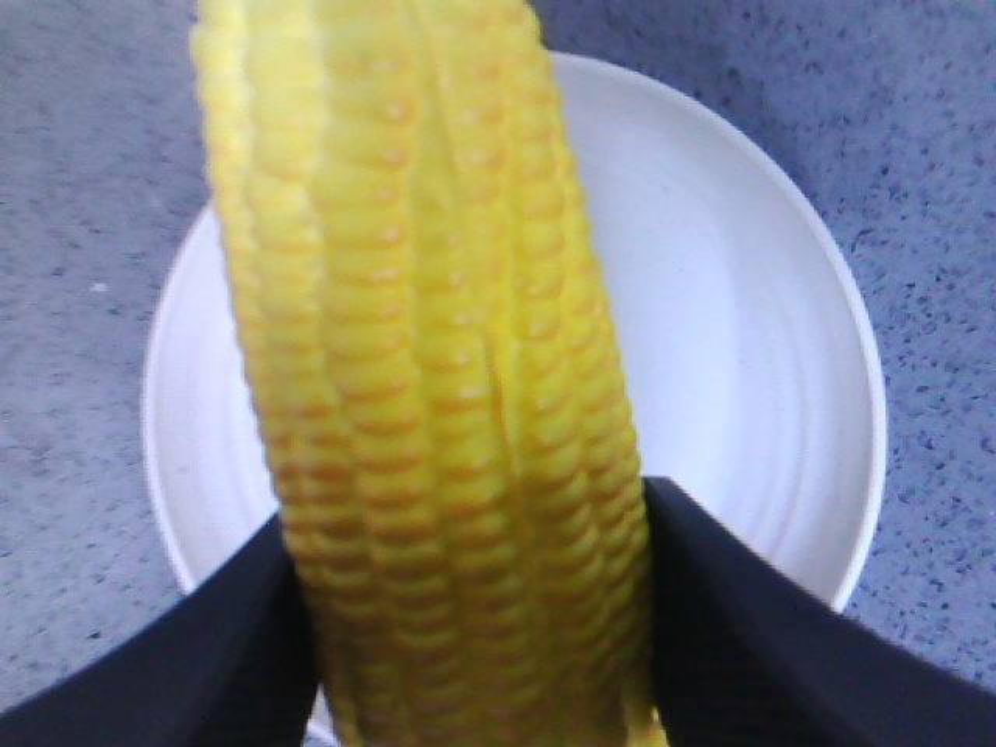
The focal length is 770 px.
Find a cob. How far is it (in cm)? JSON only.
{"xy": [433, 372], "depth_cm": 8.4}
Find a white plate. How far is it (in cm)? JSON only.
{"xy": [752, 357], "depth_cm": 19.7}
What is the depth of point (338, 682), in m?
0.10
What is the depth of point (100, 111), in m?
0.25
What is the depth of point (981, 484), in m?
0.20
